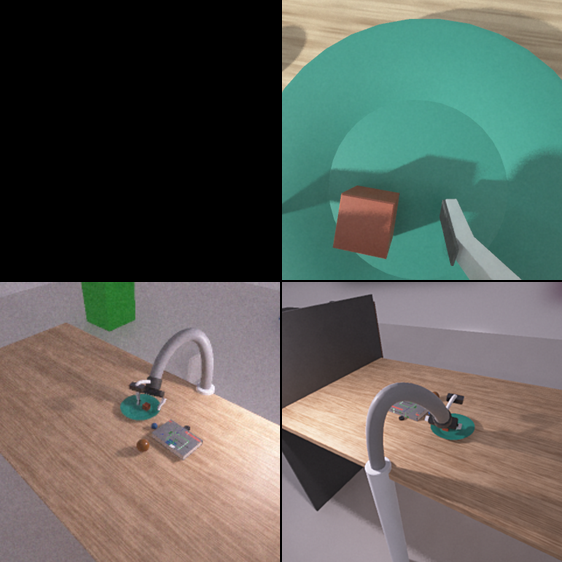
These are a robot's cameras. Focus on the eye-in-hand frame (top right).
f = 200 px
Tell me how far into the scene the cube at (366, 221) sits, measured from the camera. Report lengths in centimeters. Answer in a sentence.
In this image, the depth of the cube at (366, 221) is roughly 9.0 cm.
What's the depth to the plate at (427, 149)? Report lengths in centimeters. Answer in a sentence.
Along the camera's viewing axis, the plate at (427, 149) is 12.0 cm out.
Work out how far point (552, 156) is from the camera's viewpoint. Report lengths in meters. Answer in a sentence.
Relative to the camera, point (552, 156) sits at a depth of 0.113 m.
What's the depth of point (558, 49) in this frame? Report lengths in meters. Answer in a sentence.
The depth of point (558, 49) is 0.131 m.
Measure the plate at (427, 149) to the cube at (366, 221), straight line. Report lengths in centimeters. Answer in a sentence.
The plate at (427, 149) and the cube at (366, 221) are 5.3 cm apart.
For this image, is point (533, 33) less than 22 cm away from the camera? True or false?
true
